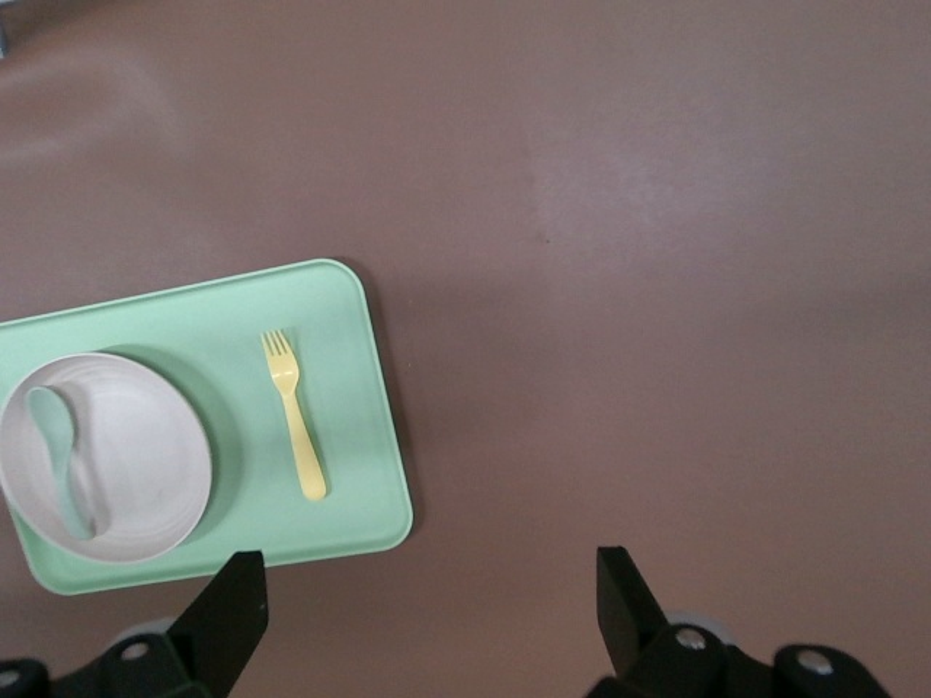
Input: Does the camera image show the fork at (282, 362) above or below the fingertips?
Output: Above
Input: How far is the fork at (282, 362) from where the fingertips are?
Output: About 14.4 inches
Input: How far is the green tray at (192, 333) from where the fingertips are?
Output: About 16.2 inches
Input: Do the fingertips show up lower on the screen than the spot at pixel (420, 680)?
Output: No
